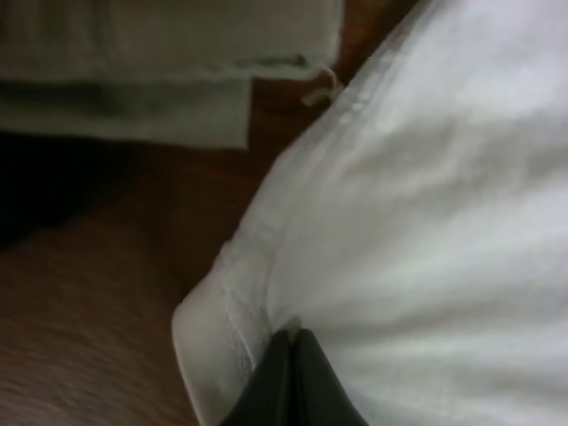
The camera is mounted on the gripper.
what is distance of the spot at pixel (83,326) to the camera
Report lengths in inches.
about 4.2 inches
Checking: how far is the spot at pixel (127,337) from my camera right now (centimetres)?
about 10.6 centimetres
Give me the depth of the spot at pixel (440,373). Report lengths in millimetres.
about 101 millimetres
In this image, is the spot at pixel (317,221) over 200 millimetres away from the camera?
no
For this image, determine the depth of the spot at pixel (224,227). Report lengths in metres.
about 0.108 metres
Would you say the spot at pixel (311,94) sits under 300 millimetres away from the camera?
yes
